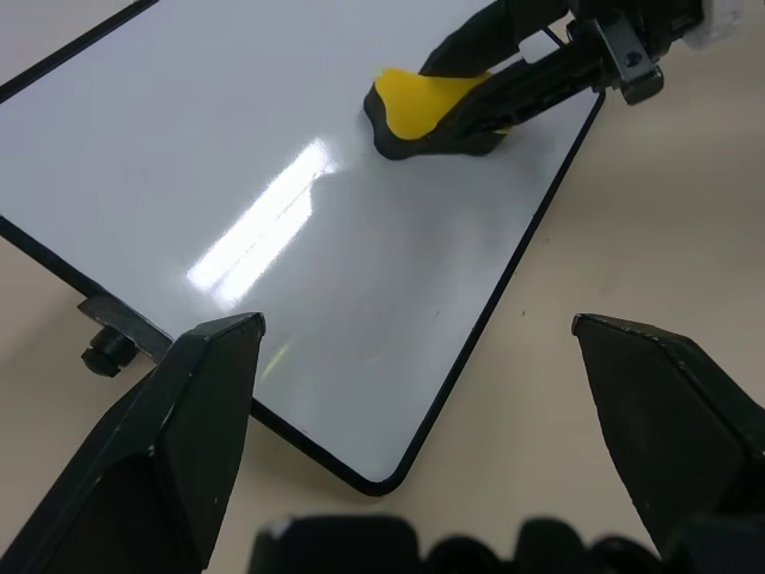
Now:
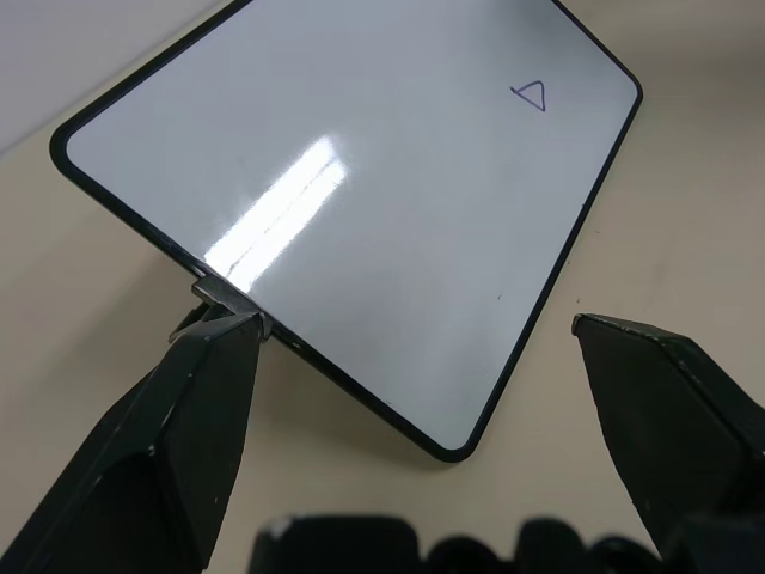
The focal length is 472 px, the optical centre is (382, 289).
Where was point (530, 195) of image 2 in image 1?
[475, 203]
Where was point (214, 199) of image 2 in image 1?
[111, 212]
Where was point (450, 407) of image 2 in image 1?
[376, 435]
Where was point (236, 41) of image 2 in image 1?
[145, 38]
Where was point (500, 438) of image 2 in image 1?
[432, 468]
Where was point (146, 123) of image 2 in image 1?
[33, 129]
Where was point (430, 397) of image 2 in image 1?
[354, 425]
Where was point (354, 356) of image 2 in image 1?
[268, 383]
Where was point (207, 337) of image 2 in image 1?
on the gripper
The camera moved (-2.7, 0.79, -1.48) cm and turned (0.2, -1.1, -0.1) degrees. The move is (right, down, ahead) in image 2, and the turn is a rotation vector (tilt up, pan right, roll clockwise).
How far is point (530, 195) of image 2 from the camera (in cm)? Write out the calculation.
In image 1: (475, 203)
Lens distortion: small
Corrected for the turn = (475, 203) rotated by (-0.2, 1.1, 0.1) degrees = (485, 205)
Shift in x = 485 - 530 = -45 px
Pixels from centre = 485 - 382 = 103 px
Depth = (focal length · move right - pixels from centre · move ahead) / shift = (472 · (-2.7) - 103 · (-1.48)) / (-45) = (-1274.4 - (-152.44)) / (-45) = -1121.96 / (-45) = 24.9 cm
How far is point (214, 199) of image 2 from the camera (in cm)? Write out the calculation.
In image 1: (111, 212)
Lens distortion: small
Corrected for the turn = (111, 212) rotated by (-0.2, 1.1, 0.1) degrees = (123, 214)
Shift in x = 123 - 214 = -91 px
Pixels from centre = 123 - 382 = -259 px
Depth = (focal length · move right - pixels from centre · move ahead) / shift = (472 · (-2.7) - (-259) · (-1.48)) / (-91) = (-1274.4 - 383.32) / (-91) = -1657.72 / (-91) = 18.2 cm
